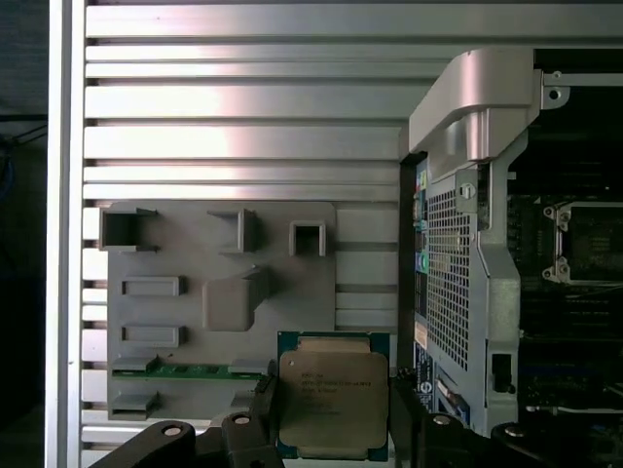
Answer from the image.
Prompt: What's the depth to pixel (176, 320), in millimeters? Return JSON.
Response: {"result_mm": 367}

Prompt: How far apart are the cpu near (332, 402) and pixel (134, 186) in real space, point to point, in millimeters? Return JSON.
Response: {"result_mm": 310}

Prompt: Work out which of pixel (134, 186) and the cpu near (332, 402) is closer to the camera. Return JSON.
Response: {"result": "cpu near (332, 402)"}

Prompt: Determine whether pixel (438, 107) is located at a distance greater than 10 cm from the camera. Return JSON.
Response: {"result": true}

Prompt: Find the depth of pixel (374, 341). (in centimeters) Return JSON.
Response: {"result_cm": 17}

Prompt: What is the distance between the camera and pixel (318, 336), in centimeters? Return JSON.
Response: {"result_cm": 17}

